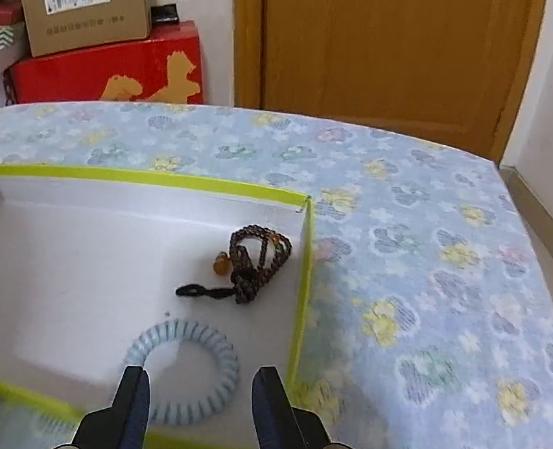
- How far does the camera sit from point x=11, y=409 in cm?
= 14.2
- Give me the depth of point x=73, y=376. Use cm.
= 16.1
- depth from camera for point x=304, y=205
Use cm.
= 23.3
- quick check: point x=465, y=319 or point x=47, y=374 closer to cam?
= point x=47, y=374
- Point x=355, y=422 or point x=498, y=83, which one's closer?
= point x=355, y=422
- Tell me how far it is between point x=73, y=376 and point x=465, y=319. Use cm.
= 21.7
